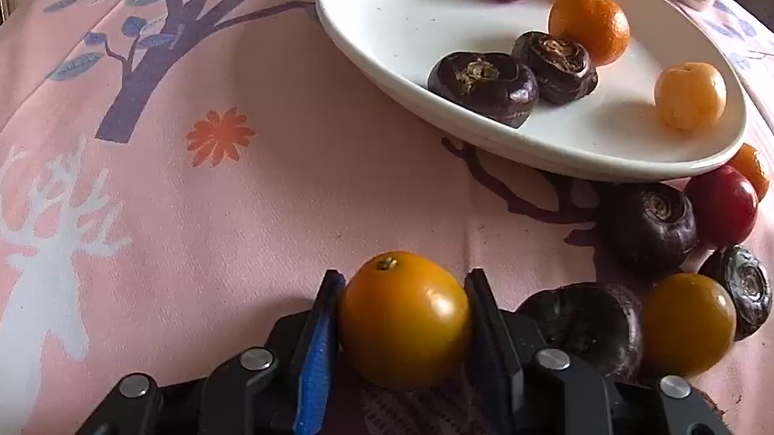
<question>How wide does the hand have to open to take the yellow fruit at x=402, y=313 (centimeters)?</question>
<answer>3 cm</answer>
<question>What's the distance from my viewpoint to the pink printed cloth (centimeters)?</question>
<answer>15 cm</answer>
<question>How far off is the dark chestnut at x=495, y=87 from whoever took this picture (centimeters)?</question>
<answer>15 cm</answer>
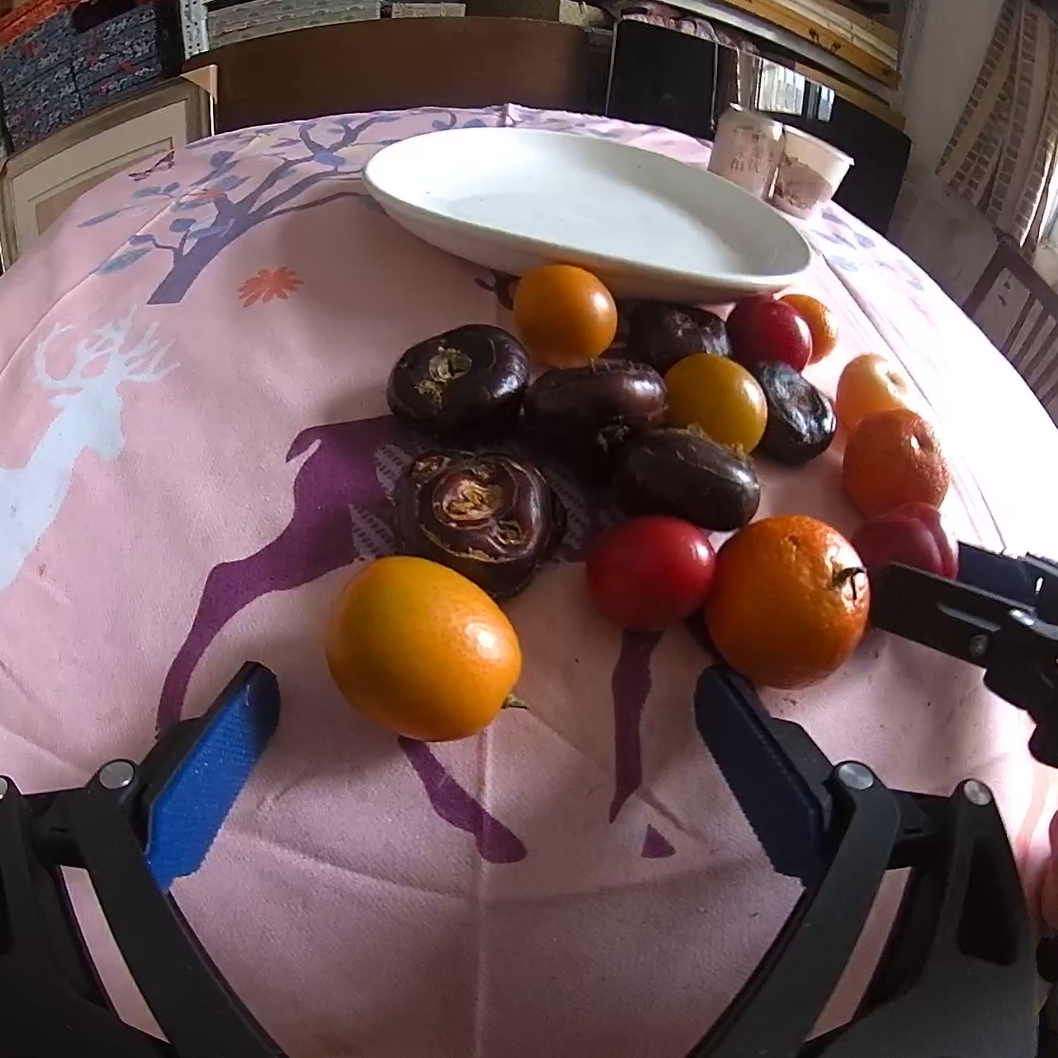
<question>What's the distance from my viewpoint to the small orange fruit at x=420, y=646 (centimeters)?</question>
<answer>9 cm</answer>
<question>How far off is the white plate from whoever took this picture (centimeters)?</question>
<answer>26 cm</answer>
